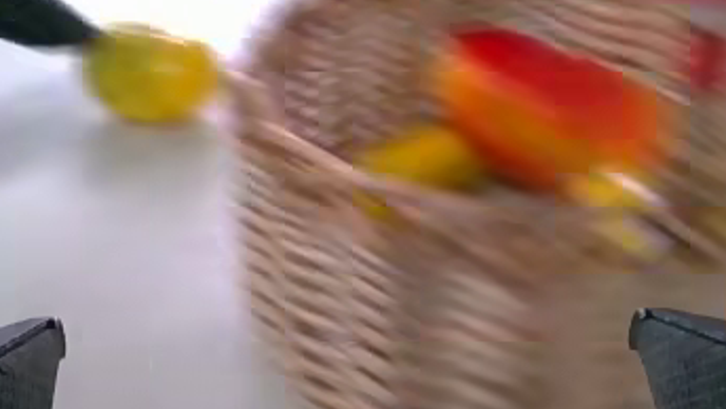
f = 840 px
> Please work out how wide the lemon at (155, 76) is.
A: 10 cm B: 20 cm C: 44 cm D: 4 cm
D: 4 cm
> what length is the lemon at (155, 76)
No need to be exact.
6 cm.
